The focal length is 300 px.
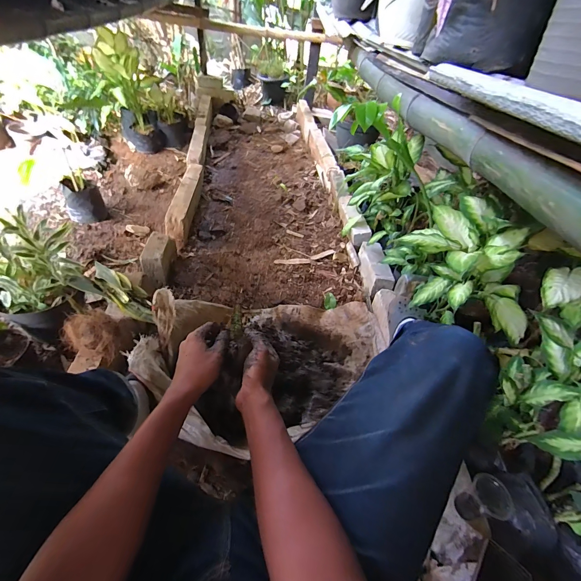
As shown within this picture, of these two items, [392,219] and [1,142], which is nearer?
[392,219]

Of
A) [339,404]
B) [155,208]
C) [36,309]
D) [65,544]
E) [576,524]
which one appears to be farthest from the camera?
[155,208]

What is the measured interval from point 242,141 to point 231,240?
1215 mm

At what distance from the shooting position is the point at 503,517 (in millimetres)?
557

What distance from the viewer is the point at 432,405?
1.152ft

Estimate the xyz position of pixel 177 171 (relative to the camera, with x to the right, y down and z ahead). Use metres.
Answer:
(-0.746, -0.787, 1.993)

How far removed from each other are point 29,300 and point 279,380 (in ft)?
2.393

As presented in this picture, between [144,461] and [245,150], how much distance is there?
221.2 centimetres

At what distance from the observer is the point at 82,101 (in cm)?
192.7

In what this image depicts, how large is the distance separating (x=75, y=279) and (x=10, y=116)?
1697 millimetres

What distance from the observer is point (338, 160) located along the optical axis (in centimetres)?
198.8

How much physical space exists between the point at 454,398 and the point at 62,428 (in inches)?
18.68

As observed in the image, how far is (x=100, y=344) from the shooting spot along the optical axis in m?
0.728

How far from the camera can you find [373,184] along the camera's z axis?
111.2 cm

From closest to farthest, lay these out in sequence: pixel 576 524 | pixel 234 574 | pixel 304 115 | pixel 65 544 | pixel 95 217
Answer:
pixel 65 544 < pixel 234 574 < pixel 576 524 < pixel 95 217 < pixel 304 115

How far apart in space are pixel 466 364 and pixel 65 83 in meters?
2.597

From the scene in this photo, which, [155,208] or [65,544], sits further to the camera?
[155,208]

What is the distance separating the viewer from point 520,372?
692 mm

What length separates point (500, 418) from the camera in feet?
2.060

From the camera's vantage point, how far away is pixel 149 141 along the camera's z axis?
6.705 feet

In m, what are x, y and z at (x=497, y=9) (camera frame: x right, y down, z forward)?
(0.323, -0.438, 0.472)

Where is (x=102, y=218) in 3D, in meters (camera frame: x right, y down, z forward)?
(-0.879, -0.334, 1.411)

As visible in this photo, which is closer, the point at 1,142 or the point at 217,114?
the point at 1,142
